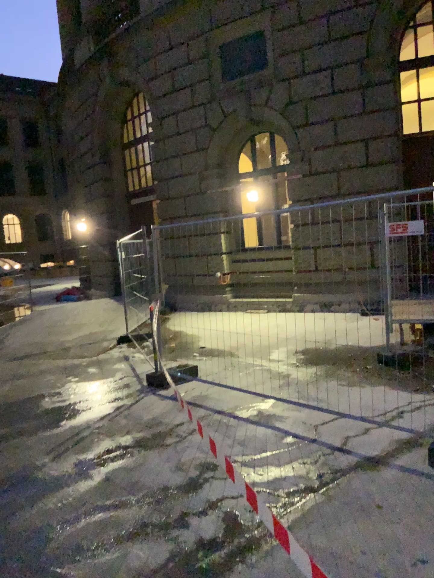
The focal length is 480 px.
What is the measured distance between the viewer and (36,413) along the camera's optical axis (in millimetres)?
4969

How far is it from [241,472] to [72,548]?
1260mm

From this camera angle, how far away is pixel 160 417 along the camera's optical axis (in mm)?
4664

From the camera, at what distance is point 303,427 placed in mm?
4230

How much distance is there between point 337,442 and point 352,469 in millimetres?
466

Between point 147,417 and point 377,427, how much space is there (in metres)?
2.14

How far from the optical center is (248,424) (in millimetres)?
4348

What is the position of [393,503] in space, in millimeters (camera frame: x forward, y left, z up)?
(2932, -1082, -1349)

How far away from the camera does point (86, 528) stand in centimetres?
289

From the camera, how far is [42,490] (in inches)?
134

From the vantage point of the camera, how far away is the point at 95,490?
336 centimetres

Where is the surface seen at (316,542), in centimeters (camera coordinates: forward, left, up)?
(257, -54, -139)

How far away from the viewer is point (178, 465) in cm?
366

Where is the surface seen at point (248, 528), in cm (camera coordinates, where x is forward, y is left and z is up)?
(279, -19, -143)

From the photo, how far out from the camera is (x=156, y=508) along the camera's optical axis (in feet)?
10.1
